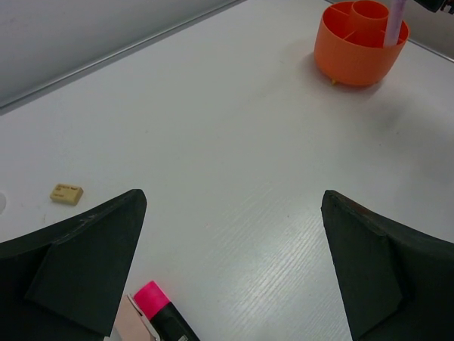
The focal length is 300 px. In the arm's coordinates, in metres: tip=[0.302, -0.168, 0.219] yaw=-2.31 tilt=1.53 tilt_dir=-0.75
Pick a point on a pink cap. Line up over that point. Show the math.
Pink cap: pixel (149, 299)
Going straight down, the gripper lands at: (232, 298)
Gap right in the picture ~ -0.087 m
Gap up in the picture ~ -0.004 m
Picture right, in the arm's axes = (cos(yaw), sin(yaw)) = (cos(-2.31), sin(-2.31)) = (-0.674, -0.739)
Picture up, in the arm's axes = (-sin(yaw), cos(yaw)) = (0.739, -0.674)
Move = gap right * picture right + gap up * picture up = -0.087 * (-0.674, -0.739) + (-0.004) * (0.739, -0.674) = (0.056, 0.067) m
New position = tip + move = (0.302, -0.168) + (0.056, 0.067) = (0.358, -0.101) m
Distance to move = sqrt(0.056**2 + 0.067**2) = 0.087 m
Lined up before the move (within 0.02 m)? 0.087 >= 0.02, so no
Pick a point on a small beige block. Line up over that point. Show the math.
Small beige block: pixel (66, 193)
Going straight down, the gripper lands at: (232, 298)
Gap right in the picture ~ -0.217 m
Gap up in the picture ~ 0.120 m
Picture right, in the arm's axes = (cos(yaw), sin(yaw)) = (cos(-2.31), sin(-2.31)) = (-0.674, -0.739)
Picture up, in the arm's axes = (-sin(yaw), cos(yaw)) = (0.739, -0.674)
Move = gap right * picture right + gap up * picture up = -0.217 * (-0.674, -0.739) + 0.120 * (0.739, -0.674) = (0.235, 0.079) m
New position = tip + move = (0.302, -0.168) + (0.235, 0.079) = (0.537, -0.089) m
Distance to move = sqrt(0.235**2 + 0.079**2) = 0.248 m
Lined up before the move (within 0.02 m)? 0.248 >= 0.02, so no
